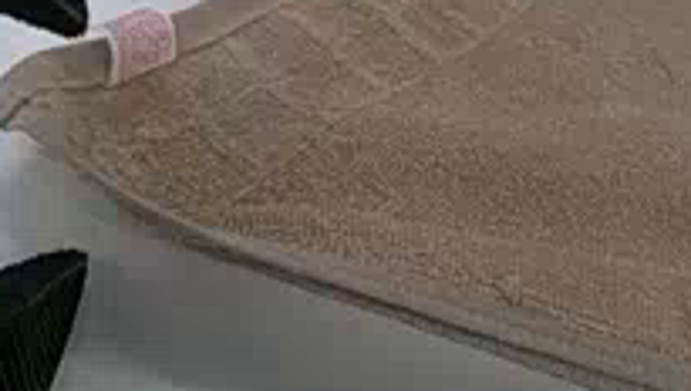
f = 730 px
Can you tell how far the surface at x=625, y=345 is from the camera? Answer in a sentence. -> The surface at x=625, y=345 has a depth from the camera of 8.6 inches.
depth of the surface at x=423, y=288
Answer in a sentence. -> The surface at x=423, y=288 appears at a camera distance of 8.4 inches.
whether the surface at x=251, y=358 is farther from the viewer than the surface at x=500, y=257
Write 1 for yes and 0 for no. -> 0
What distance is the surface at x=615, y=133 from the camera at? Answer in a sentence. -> Seen from the camera, the surface at x=615, y=133 lies at a depth of 10.8 inches.
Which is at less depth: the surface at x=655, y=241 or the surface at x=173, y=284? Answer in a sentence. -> Between the surface at x=655, y=241 and the surface at x=173, y=284, the one more in the foreground is the surface at x=173, y=284.
